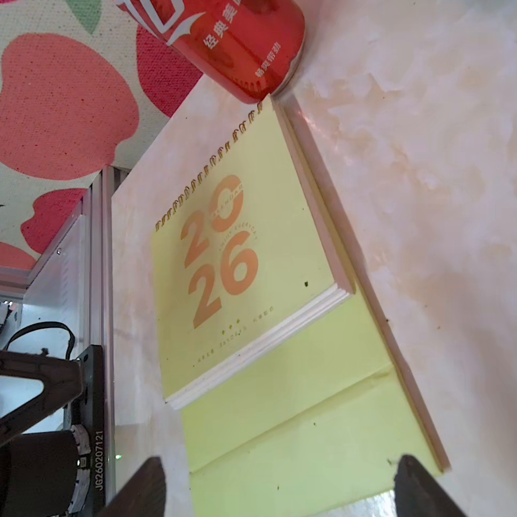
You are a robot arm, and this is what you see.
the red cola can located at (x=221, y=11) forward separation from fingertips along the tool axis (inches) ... 7
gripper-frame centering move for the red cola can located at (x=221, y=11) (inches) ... left by 1 and up by 5
